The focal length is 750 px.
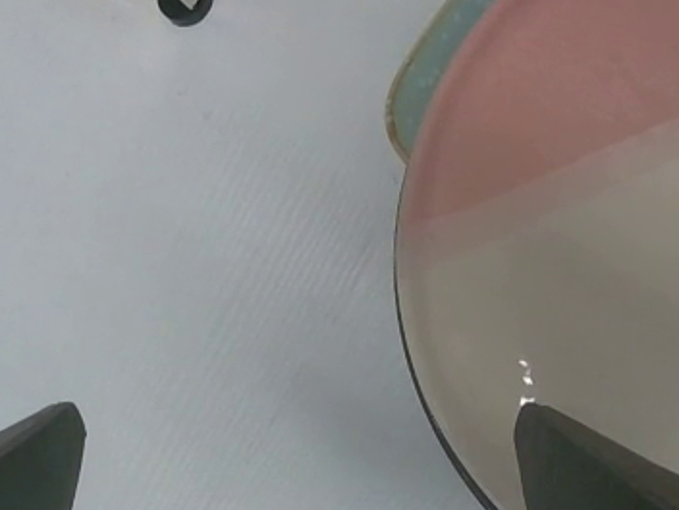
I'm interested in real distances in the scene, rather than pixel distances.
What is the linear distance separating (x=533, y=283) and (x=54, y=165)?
0.230 meters

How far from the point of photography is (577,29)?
8.83 inches

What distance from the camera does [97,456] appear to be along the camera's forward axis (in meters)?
0.313

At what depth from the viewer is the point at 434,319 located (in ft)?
0.703

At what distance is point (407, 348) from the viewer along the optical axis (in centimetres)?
21.4

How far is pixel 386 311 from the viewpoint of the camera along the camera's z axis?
28.9 centimetres

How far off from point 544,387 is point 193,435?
15.5cm

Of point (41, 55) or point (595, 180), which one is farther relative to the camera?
point (41, 55)

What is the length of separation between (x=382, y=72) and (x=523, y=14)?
8.7 cm

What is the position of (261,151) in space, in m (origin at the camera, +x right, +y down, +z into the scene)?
(-0.032, -0.042, 0.315)

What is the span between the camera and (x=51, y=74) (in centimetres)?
35.2

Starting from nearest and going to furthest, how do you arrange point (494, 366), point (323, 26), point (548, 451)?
point (548, 451) → point (494, 366) → point (323, 26)

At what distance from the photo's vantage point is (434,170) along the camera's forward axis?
22.3 cm

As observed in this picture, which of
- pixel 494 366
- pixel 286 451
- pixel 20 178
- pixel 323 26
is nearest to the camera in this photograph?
pixel 494 366

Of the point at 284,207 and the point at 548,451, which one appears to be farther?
the point at 284,207

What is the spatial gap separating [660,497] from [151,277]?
0.255m

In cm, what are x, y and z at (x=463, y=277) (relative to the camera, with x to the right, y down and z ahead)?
(3.5, 0.7, 21.6)

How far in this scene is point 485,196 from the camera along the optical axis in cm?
22.0

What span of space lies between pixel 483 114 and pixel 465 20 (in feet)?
0.202

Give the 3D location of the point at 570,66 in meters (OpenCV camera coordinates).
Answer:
(0.065, -0.052, 0.223)

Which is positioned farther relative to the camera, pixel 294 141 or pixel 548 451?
pixel 294 141

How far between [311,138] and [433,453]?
5.22 inches

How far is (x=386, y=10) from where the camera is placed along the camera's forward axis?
0.310m
